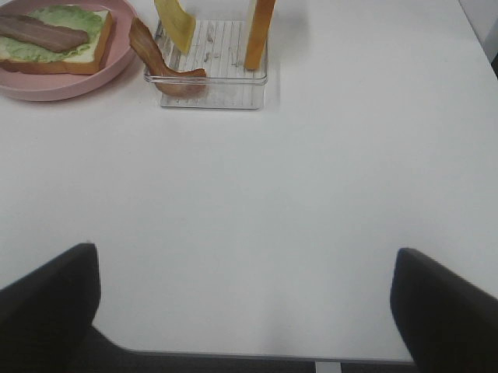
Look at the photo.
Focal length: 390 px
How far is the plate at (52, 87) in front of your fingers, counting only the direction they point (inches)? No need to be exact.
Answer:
about 15 inches
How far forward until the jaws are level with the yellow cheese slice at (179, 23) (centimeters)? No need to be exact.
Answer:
about 43 centimeters
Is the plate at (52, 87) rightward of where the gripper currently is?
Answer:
nope
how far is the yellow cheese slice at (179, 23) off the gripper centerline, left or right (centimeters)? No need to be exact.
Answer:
8 centimeters left
